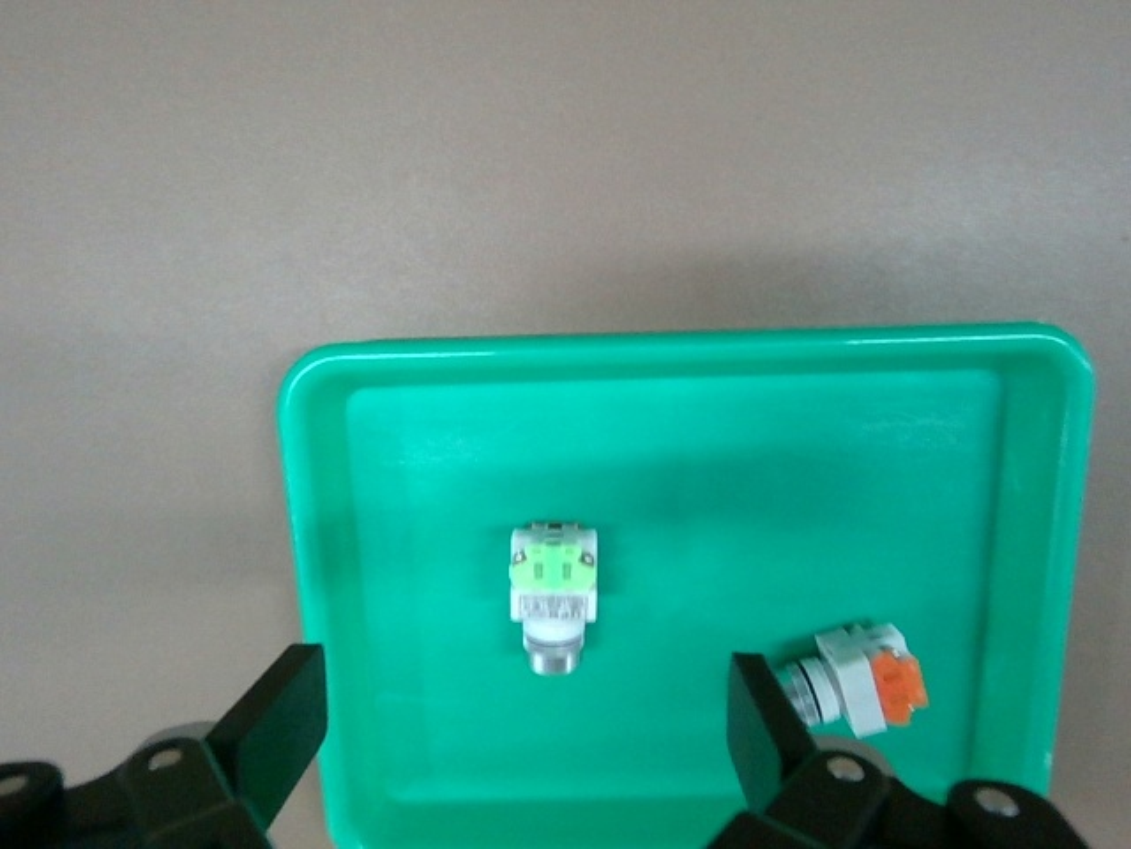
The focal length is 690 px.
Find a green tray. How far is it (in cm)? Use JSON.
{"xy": [780, 487], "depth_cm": 31.3}
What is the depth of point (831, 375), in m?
0.30
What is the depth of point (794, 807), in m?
0.10
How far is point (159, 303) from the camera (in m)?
0.29
